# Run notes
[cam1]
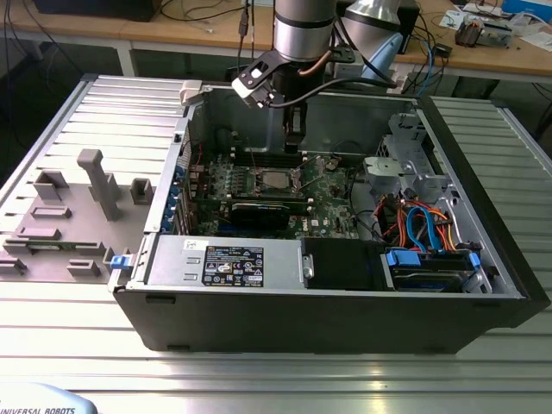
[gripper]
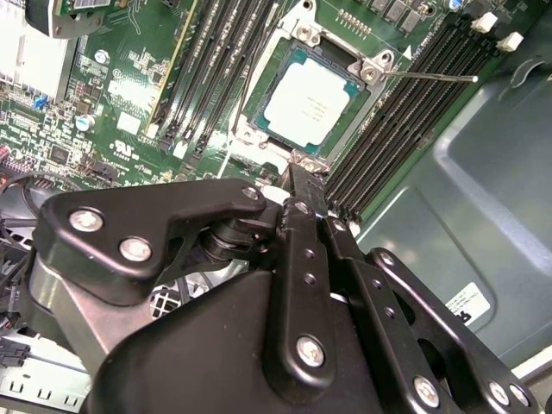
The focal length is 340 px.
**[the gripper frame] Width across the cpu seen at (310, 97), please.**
~4.3 centimeters.

